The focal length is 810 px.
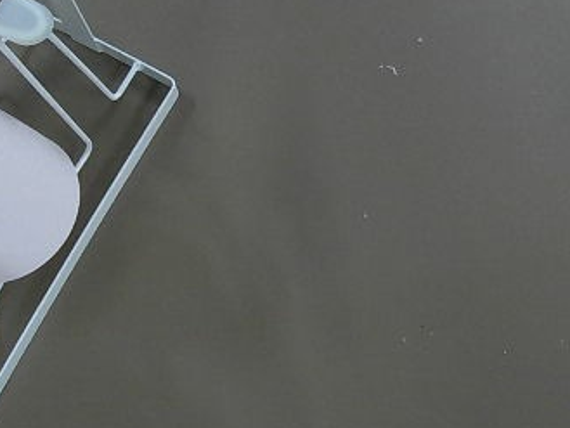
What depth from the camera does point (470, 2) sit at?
494mm

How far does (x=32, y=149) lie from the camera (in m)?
0.351

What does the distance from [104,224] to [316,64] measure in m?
0.156

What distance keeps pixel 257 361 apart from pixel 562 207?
19.5cm

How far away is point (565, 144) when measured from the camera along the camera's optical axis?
471 millimetres

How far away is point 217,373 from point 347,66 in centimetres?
19.6

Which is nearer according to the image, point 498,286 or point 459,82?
point 498,286

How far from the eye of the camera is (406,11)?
493 mm

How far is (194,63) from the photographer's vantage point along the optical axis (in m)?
0.485

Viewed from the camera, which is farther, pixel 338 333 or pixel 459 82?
pixel 459 82

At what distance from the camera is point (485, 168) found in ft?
1.535

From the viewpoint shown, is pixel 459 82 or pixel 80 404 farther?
pixel 459 82

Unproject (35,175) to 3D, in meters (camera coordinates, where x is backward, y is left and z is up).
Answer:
(-0.348, 0.107, 0.016)

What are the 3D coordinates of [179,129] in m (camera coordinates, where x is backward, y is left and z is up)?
(-0.475, 0.062, 0.050)

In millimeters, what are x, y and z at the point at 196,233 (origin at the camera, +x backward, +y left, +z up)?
(-459, 50, -11)

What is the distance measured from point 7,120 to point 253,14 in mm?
197

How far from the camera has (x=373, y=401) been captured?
1.428ft

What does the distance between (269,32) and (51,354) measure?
22.7cm

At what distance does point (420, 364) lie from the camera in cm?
44.0

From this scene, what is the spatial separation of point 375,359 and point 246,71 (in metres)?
0.185

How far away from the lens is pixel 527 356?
0.441m
